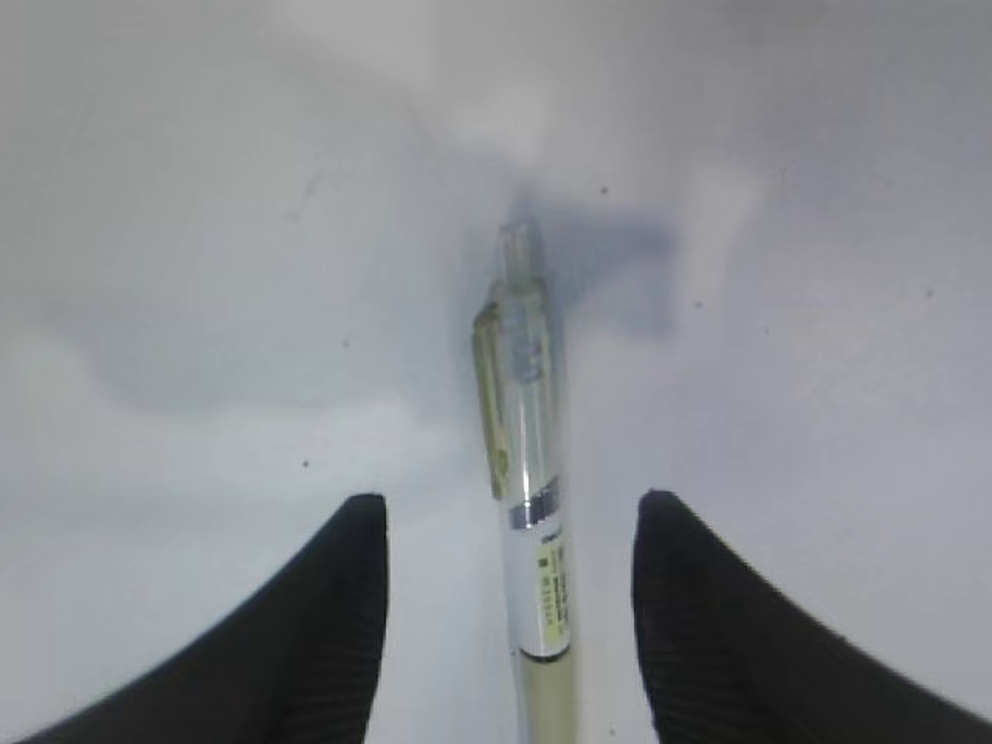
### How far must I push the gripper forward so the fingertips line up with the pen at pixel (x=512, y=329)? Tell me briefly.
That'd be 3.6 cm.

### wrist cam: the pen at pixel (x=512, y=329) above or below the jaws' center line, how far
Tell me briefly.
2.4 cm up in the wrist view.

